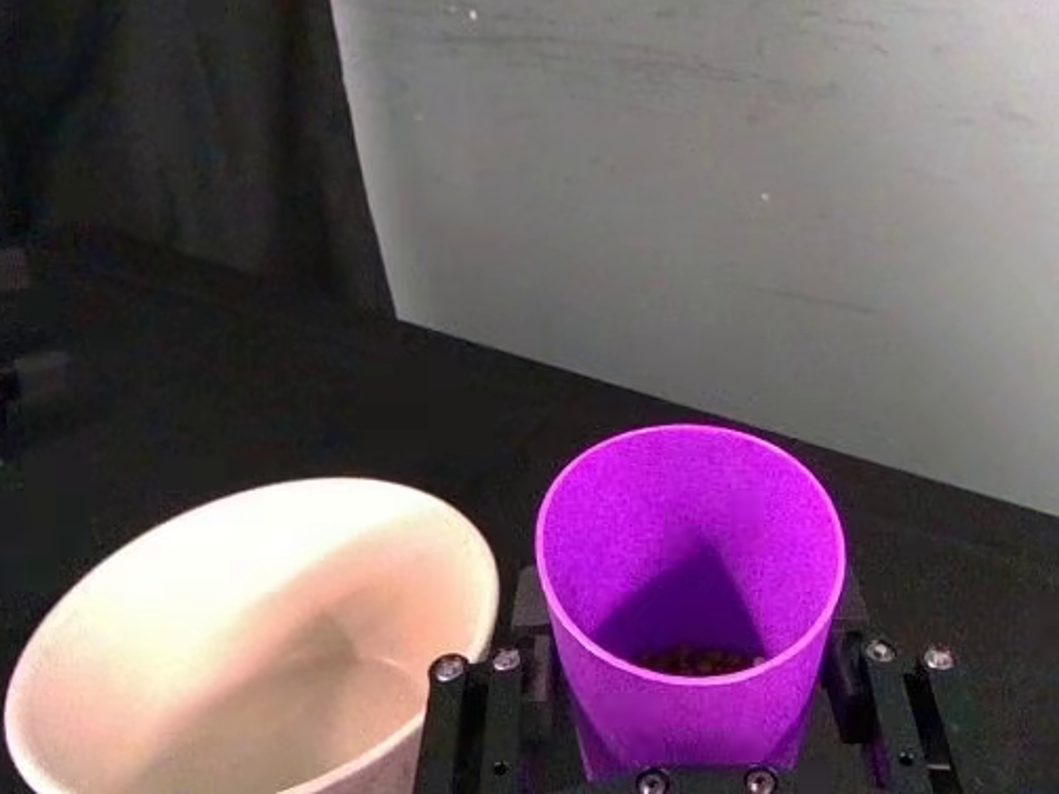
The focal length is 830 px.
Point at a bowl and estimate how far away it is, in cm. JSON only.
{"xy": [249, 628], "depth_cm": 30.0}
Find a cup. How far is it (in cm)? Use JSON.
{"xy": [691, 592], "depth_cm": 16.9}
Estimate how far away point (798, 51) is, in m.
0.682
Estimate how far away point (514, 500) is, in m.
0.417
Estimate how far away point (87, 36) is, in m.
0.770
